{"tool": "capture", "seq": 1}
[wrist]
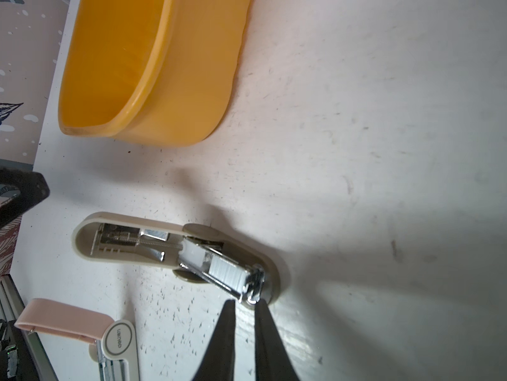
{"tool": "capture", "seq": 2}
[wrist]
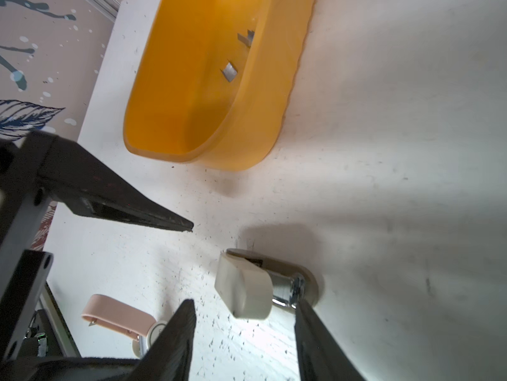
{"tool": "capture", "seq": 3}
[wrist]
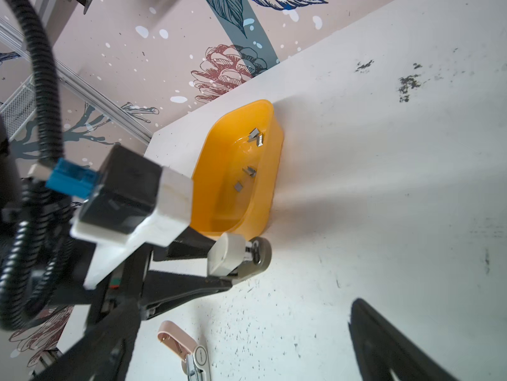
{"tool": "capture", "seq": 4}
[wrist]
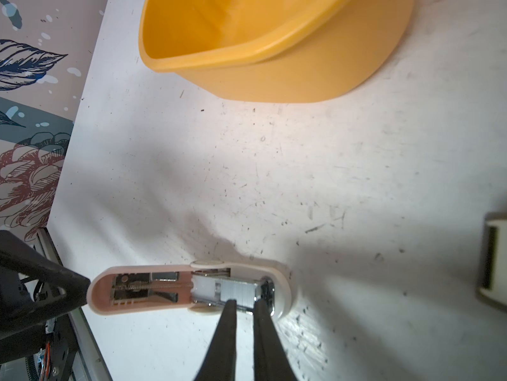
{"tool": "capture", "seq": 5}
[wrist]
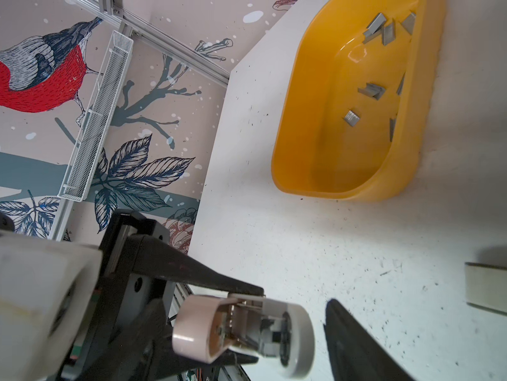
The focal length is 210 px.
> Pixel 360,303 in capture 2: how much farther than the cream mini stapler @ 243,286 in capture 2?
0.8 in
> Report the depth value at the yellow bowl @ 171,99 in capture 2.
9.5 in
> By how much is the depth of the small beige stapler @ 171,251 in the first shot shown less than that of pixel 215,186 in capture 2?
3.1 in
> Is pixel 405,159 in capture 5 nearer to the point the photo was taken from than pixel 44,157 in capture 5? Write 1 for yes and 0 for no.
1
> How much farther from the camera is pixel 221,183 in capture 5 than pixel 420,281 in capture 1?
20.4 in
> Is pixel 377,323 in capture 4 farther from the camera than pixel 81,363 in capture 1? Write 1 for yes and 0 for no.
0
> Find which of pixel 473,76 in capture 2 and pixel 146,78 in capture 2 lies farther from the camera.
pixel 146,78 in capture 2
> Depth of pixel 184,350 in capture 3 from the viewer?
11.4 in
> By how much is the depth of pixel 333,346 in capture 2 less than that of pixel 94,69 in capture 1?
4.9 in
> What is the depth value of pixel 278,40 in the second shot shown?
5.4 in
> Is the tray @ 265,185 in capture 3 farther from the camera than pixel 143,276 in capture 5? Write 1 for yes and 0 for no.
1
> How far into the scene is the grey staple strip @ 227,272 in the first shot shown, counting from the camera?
4.6 in
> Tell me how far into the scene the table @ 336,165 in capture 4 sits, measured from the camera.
4.6 in
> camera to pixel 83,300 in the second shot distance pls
13.0 in
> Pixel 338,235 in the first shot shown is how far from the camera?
4.1 in
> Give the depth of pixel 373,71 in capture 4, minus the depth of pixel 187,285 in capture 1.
-2.0 in
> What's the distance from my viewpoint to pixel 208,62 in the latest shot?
30.7 in
